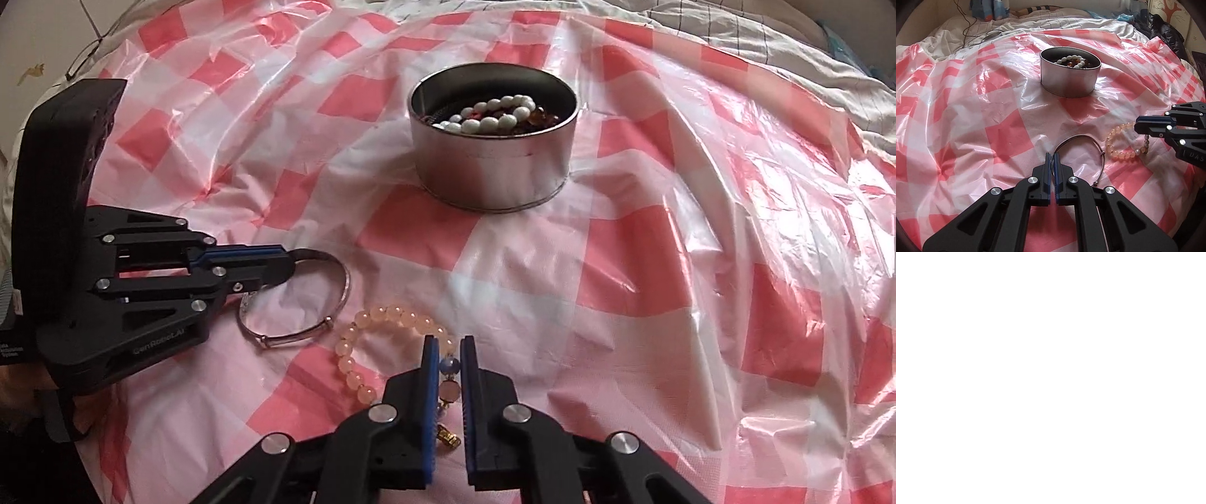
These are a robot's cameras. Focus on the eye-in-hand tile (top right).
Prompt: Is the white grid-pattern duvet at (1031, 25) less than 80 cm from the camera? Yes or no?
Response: yes

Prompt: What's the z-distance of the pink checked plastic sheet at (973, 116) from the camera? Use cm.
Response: approx. 14 cm

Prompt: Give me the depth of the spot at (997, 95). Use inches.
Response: approx. 6 in

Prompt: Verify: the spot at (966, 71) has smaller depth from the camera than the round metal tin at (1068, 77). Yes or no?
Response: no

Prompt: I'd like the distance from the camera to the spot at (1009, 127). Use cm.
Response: approx. 14 cm

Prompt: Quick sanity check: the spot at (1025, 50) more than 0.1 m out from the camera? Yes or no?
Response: yes

